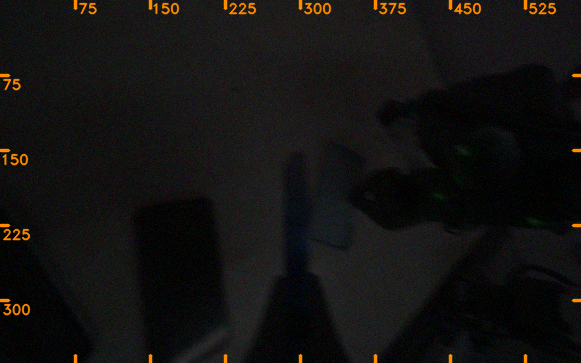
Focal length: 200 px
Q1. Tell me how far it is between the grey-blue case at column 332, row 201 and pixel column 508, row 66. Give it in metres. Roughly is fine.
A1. Roughly 0.57 meters.

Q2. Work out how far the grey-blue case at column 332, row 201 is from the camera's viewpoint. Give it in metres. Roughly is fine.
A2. 0.31 meters, roughly.

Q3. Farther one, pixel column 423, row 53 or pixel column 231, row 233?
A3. Pixel column 423, row 53 is the more distant one.

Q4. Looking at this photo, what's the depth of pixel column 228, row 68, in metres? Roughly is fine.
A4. About 0.27 meters.

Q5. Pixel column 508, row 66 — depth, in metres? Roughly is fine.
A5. The depth is 0.49 meters.

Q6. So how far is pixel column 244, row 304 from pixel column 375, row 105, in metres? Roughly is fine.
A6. It comes to 0.39 meters.

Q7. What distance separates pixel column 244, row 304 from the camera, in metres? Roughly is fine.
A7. Pixel column 244, row 304 sits about 0.23 meters away.

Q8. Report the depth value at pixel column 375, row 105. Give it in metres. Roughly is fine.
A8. 0.40 meters or so.

